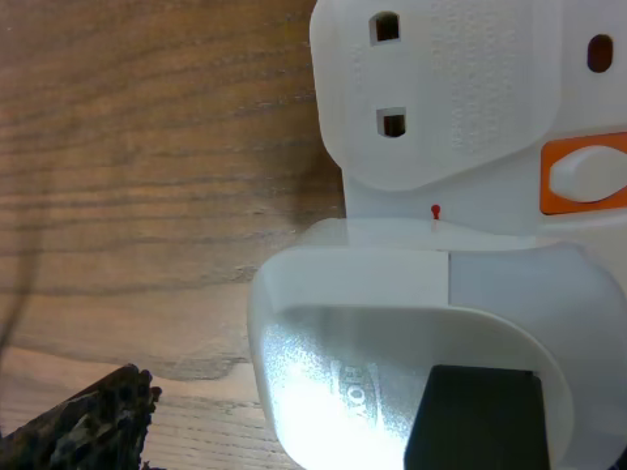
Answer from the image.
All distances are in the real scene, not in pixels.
The straight-line distance between pixel column 447, row 34 and pixel column 477, row 172 is 27 mm.
The straight-line distance between pixel column 76, row 366 and pixel column 251, row 20 is 157 mm.
The straight-line distance between pixel column 17, row 186 and pixel column 213, row 174 is 84 mm.
The depth of pixel column 251, row 20 is 120 mm.
Of the pair pixel column 477, row 172 and pixel column 76, row 366, the one farther out is pixel column 76, row 366.
The z-distance from the camera to pixel column 17, row 186 is 165 mm.
